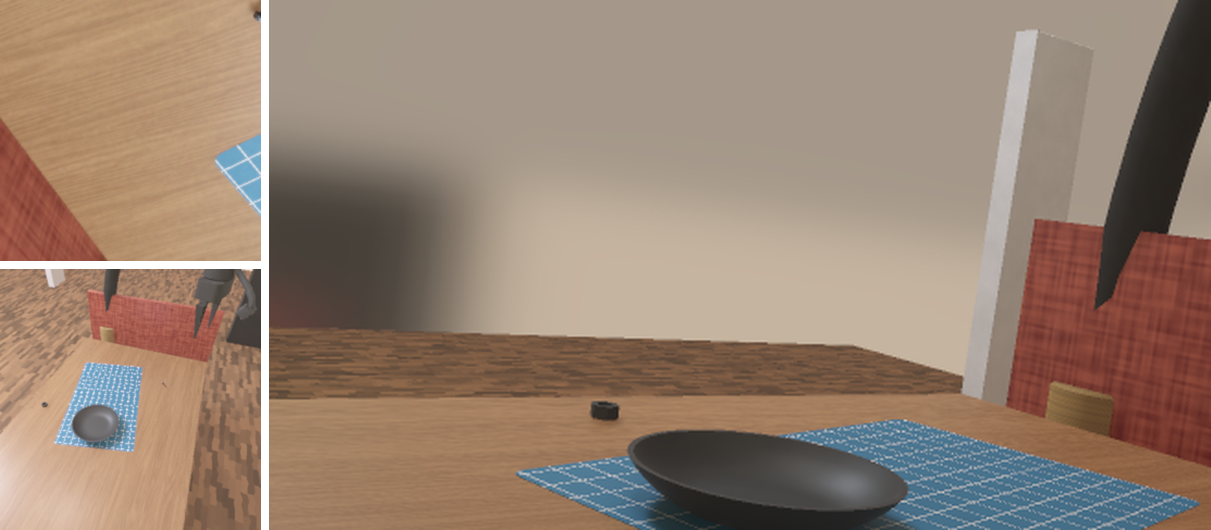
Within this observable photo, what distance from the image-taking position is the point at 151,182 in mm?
407

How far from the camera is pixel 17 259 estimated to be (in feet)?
1.63

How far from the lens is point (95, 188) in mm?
416

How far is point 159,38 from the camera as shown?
1.085ft

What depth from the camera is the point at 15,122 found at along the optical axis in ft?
1.26

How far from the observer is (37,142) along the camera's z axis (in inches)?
15.48

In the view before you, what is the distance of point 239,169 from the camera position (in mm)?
391

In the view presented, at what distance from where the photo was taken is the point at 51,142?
39.2cm
